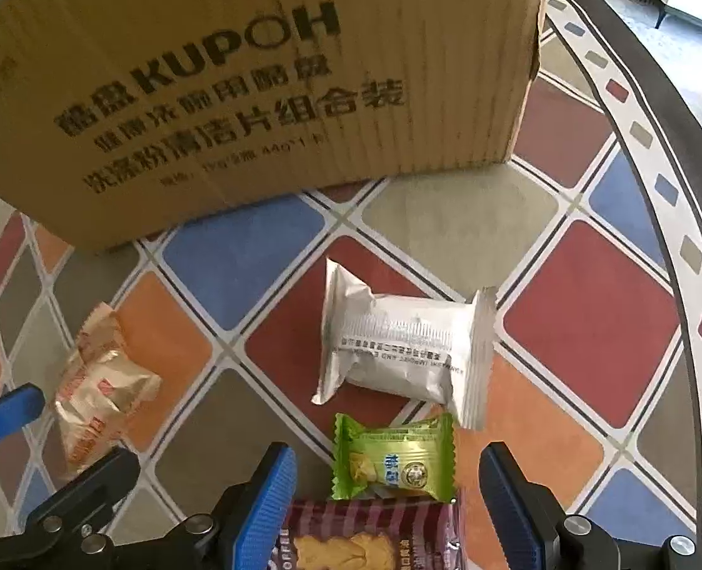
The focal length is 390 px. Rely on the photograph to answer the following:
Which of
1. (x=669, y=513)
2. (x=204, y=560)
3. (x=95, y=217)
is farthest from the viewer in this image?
(x=95, y=217)

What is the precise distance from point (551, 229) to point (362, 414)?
4.39 inches

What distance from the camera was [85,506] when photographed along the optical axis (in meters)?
0.080

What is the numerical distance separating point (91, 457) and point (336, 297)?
4.98 inches

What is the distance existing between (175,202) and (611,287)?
0.196 m

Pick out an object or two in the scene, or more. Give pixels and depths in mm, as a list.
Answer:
- maroon Costa biscuit packet [370, 559]: 111 mm
- small green packet [395, 465]: 115 mm
- white packet [401, 347]: 118 mm
- box wall [257, 72]: 106 mm

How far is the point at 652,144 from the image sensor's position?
15.7 centimetres

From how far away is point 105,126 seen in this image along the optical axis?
0.363 feet

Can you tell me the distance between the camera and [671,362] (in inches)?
4.70

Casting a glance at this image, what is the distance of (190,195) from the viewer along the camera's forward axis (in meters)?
0.162

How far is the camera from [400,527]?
11.3 centimetres

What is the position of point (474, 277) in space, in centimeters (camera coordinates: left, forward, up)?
(-4.9, 15.0, 0.4)

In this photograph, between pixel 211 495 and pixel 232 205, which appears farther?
pixel 232 205

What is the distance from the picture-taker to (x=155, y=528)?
13.8cm

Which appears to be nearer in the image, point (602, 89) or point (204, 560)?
point (204, 560)

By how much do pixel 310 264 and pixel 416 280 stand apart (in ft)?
0.151

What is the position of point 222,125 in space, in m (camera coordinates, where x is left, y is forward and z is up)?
(0.046, 0.125, 0.058)

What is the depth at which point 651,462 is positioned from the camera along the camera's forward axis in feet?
0.353
